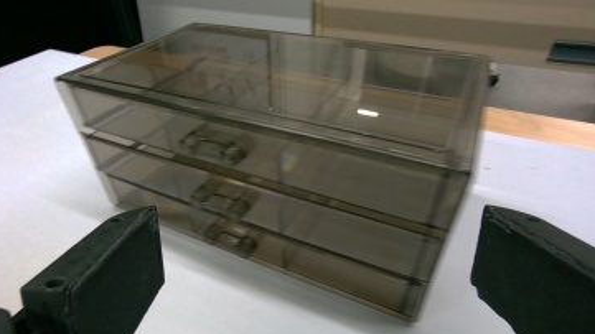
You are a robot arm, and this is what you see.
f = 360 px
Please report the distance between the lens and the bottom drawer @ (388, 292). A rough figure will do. I'd say 19 cm.
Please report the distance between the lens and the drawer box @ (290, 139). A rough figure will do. I'd say 16 cm.
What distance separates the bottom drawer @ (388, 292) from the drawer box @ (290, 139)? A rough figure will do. I'd say 10 cm.
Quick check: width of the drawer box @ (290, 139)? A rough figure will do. 16 cm wide.
